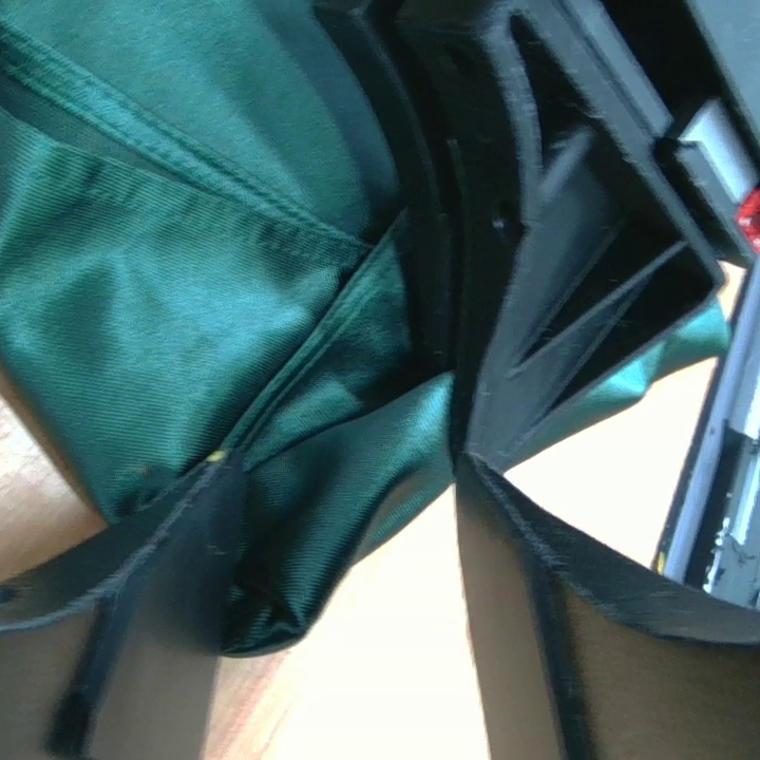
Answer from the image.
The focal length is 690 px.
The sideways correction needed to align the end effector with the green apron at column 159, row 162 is 4.2 centimetres to the left.
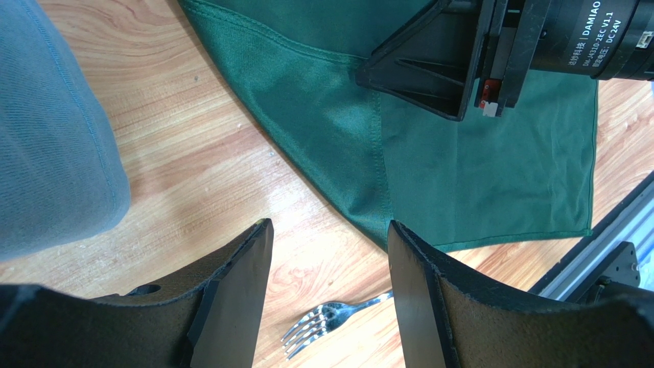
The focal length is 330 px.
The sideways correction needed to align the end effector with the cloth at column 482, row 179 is 14.5 centimetres to the right.
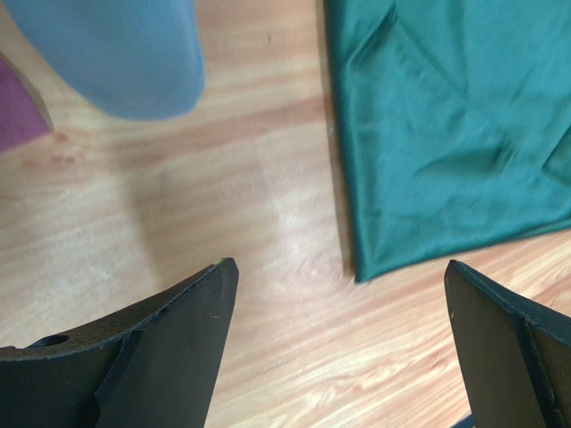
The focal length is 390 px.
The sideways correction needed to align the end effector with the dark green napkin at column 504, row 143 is 13.0 centimetres to the right.
